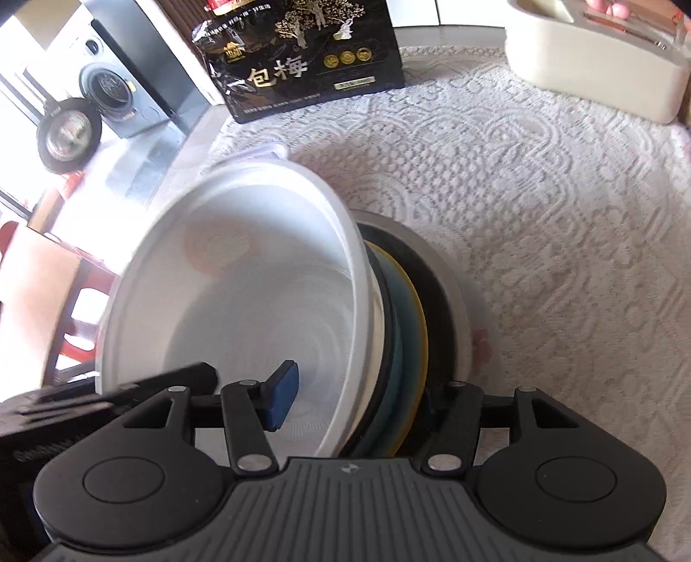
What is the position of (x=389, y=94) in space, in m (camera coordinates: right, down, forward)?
(0.048, -0.239, 0.337)

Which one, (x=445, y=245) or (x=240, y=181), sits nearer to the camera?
(x=240, y=181)

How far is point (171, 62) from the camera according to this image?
3.529 ft

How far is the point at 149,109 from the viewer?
1.355 metres

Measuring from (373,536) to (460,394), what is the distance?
0.183 feet

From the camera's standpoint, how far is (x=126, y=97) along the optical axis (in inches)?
49.74

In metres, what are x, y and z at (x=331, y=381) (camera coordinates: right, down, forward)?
(-0.007, 0.038, 0.132)

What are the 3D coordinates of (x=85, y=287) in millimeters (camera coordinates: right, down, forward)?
(-247, -4, 226)

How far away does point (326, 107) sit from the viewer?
0.358 meters

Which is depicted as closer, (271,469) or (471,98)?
(271,469)

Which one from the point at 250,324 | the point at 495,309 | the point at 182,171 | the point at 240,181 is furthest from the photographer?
the point at 182,171

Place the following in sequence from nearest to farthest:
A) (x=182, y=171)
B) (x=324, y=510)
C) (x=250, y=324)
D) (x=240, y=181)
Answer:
(x=324, y=510)
(x=240, y=181)
(x=250, y=324)
(x=182, y=171)

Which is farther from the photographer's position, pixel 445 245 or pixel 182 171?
pixel 182 171

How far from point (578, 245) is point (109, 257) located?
158.7 cm

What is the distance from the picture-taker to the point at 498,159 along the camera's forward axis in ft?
0.858

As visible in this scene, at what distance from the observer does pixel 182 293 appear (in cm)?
14.8

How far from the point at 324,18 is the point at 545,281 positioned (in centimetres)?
34.8

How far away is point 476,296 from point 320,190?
0.164 meters

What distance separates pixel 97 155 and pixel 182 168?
1.519 metres

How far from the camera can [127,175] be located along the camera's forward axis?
1.398m

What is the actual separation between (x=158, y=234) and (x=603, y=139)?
40.0 centimetres

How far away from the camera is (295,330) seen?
14.9cm

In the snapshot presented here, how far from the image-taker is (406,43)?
1.088 metres
